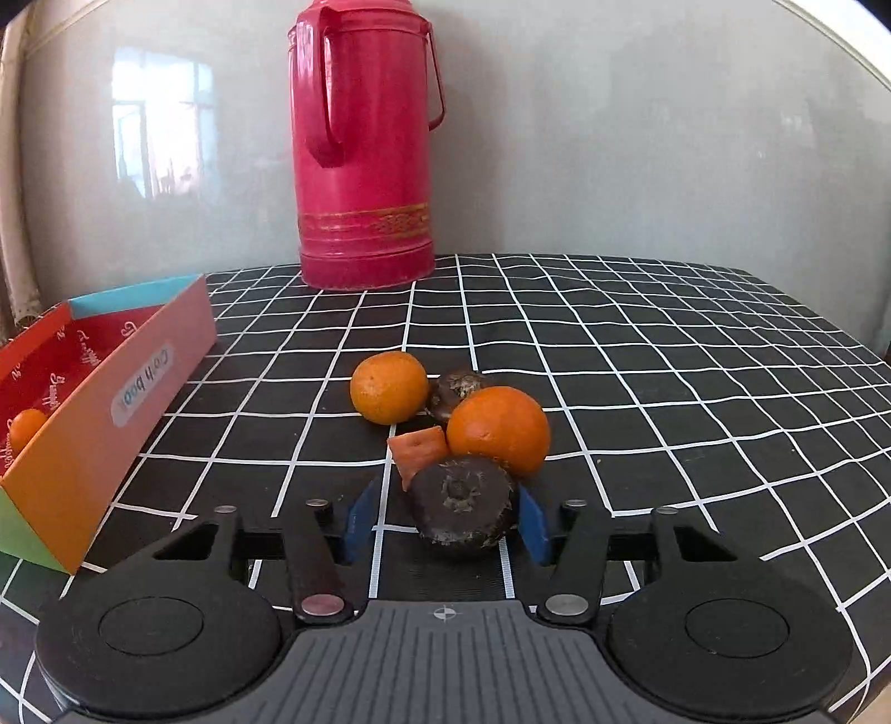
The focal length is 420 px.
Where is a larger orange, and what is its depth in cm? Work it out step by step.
Position in the image: (499, 423)
Endpoints: (454, 411), (550, 443)
Apparent size = √((550 − 454)² + (443 − 411)²) = 101 px
True size ≈ 4.0 cm
Depth = focal length × true size ÷ apparent size = 420 × 4.0 ÷ 101 = 16.6 cm
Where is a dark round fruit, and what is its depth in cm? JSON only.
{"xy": [462, 499], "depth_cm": 13.0}
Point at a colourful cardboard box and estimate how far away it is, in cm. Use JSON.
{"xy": [103, 363], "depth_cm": 15.3}
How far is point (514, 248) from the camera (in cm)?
51.4
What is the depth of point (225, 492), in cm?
16.5
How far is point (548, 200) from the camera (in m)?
0.483
